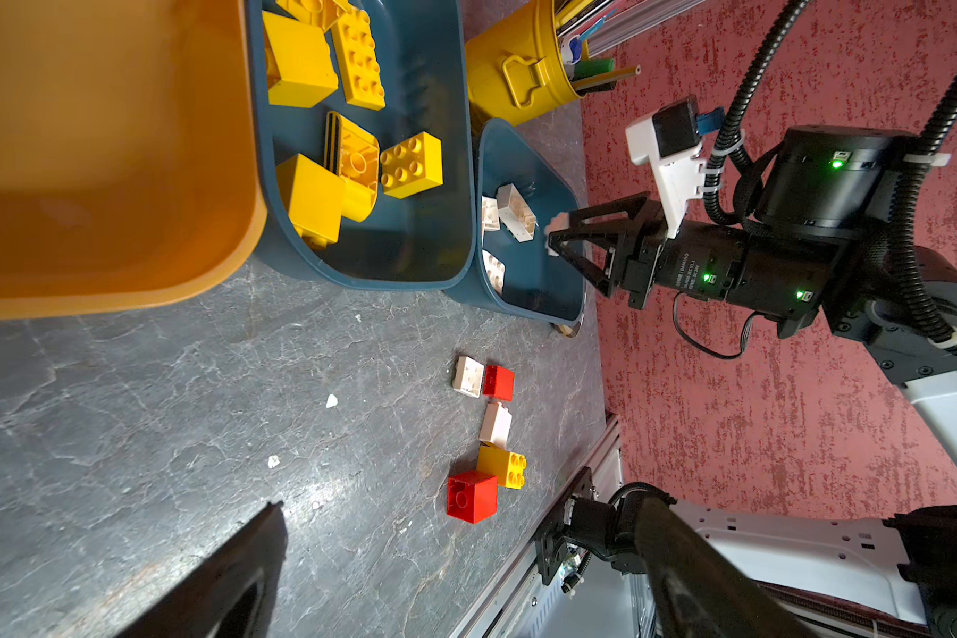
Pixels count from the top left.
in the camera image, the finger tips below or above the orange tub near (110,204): below
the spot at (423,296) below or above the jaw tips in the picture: above
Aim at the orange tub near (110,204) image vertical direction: up
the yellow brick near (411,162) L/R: left
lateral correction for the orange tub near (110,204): left
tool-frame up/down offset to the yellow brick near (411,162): 63 mm up
